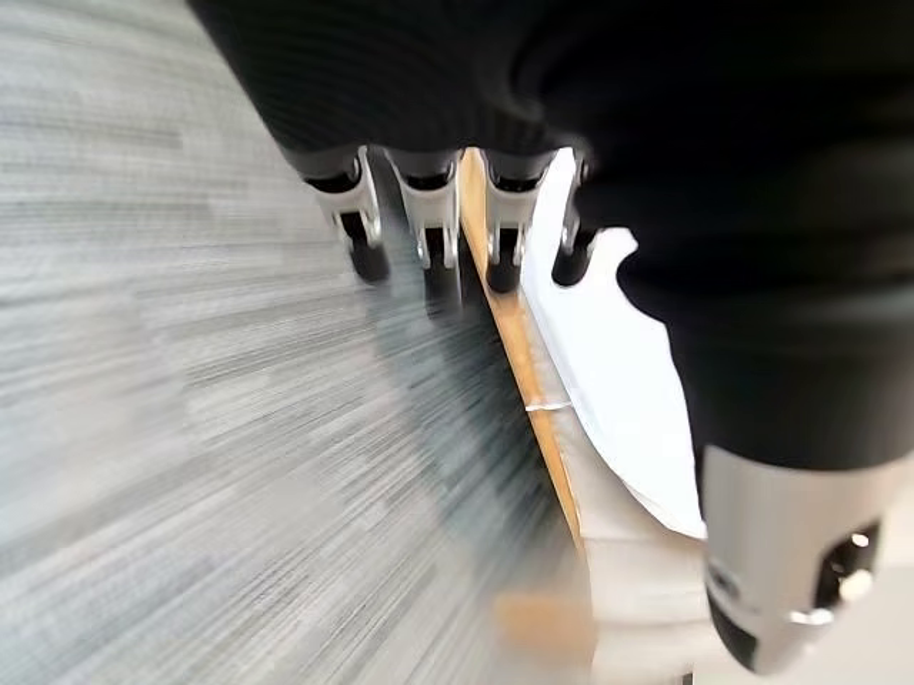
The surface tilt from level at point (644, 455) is 62 degrees.
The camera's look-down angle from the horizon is 37 degrees.
